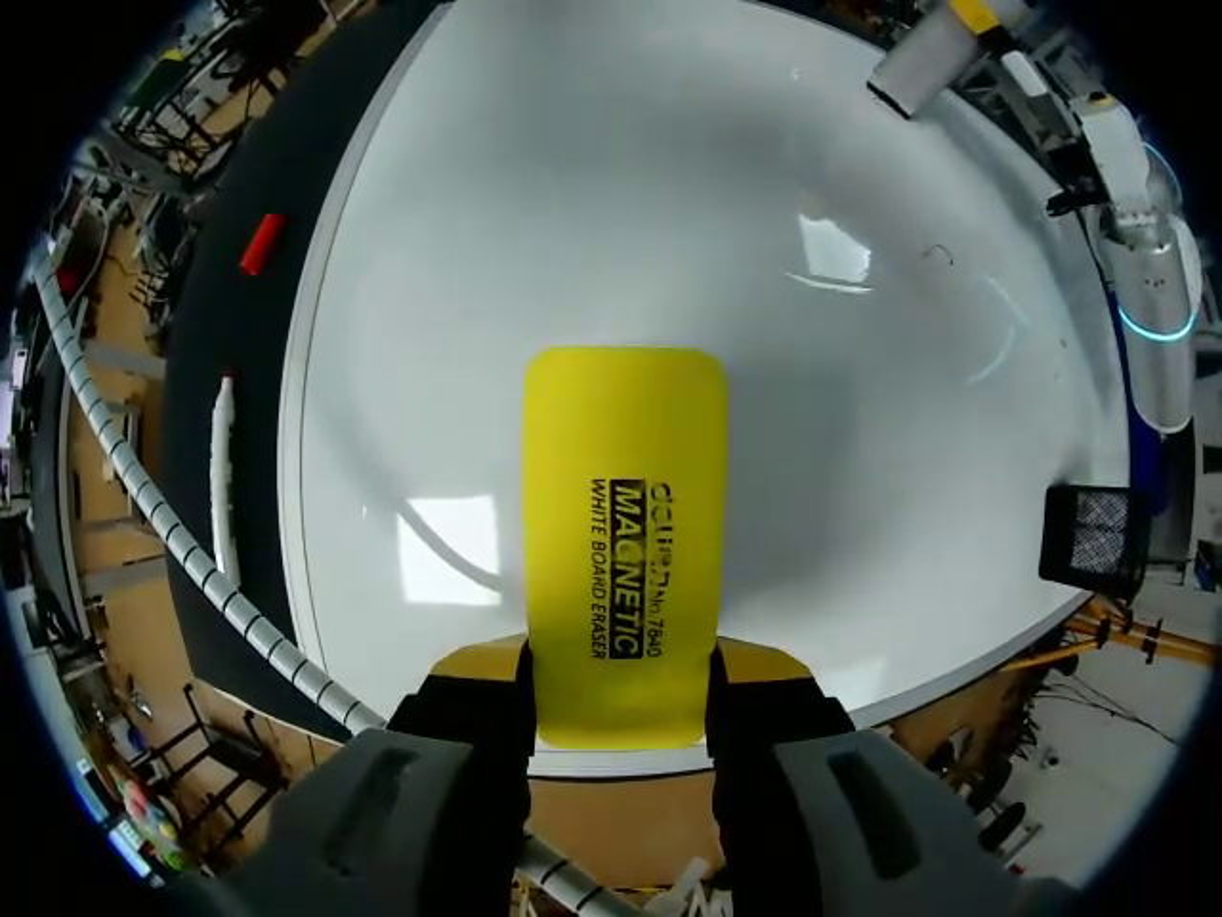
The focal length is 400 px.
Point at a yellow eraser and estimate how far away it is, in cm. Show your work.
Pixel: (625, 421)
Opposite edges: (526, 548), (720, 548)
Size in the image = 720 - 526 = 194 px
Actual size ≈ 4.6 cm
Depth = focal length · actual size / size in the image = 400 · 4.6 / 194 = 9.5 cm
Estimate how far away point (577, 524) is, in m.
0.090
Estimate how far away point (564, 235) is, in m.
0.151
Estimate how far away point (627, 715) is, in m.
0.092
